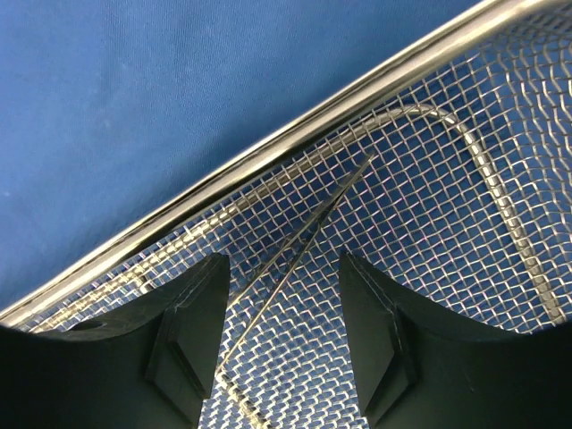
distance from camera to the spot at x=228, y=401 (millimetres) = 186
the spot at x=463, y=89 camera range (millimetres) = 128
depth reading for the spot at x=94, y=300 (millimetres) = 167
